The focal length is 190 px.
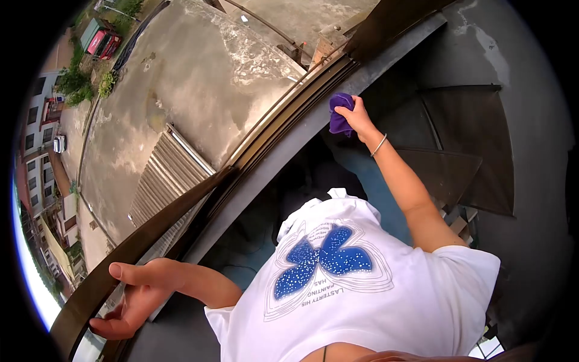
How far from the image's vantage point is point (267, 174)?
0.632 metres

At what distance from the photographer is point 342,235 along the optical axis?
284mm

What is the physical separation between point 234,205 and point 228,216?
5.6cm

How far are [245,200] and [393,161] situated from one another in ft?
1.651

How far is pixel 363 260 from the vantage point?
21.4 cm

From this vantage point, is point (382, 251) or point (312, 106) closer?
point (382, 251)

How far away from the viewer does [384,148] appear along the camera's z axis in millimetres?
367

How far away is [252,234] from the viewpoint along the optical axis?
1.376 meters

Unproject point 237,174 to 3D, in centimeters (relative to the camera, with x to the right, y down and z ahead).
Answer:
(-20.3, -6.3, 61.1)

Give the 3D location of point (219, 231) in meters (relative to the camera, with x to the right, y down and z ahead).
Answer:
(-0.312, 0.156, 0.694)

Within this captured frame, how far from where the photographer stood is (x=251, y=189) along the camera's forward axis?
64.4cm

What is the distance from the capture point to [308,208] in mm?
447

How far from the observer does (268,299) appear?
0.238 m

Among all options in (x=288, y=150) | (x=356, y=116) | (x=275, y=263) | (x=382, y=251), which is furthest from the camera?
(x=288, y=150)

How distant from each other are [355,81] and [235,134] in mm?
4310

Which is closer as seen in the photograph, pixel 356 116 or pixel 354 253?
pixel 354 253

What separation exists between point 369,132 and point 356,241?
0.844 ft

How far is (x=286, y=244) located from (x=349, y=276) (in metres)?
0.160

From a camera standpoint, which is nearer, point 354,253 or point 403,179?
point 354,253

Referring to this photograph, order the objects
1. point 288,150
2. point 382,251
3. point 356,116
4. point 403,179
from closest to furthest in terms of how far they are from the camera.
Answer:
point 382,251 < point 403,179 < point 356,116 < point 288,150

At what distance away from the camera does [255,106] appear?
418.0 centimetres

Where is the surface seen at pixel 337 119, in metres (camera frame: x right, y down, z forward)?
(0.103, -0.187, 0.446)

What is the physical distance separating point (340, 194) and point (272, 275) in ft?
0.912
